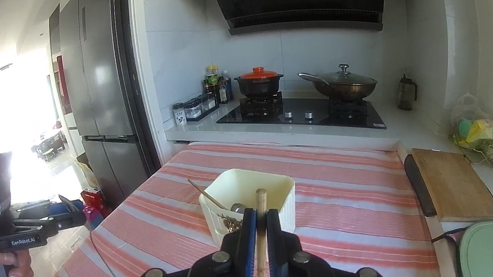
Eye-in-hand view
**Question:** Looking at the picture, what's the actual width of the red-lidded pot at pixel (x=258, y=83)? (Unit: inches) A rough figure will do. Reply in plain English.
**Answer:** 8 in or so.

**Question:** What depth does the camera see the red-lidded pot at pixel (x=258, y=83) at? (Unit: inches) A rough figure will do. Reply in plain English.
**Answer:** It's roughly 39 in from the lens.

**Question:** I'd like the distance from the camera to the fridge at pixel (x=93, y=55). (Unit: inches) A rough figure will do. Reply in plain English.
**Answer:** Close to 33 in.

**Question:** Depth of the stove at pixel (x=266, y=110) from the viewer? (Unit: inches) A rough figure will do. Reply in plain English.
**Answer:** I'd say 40 in.

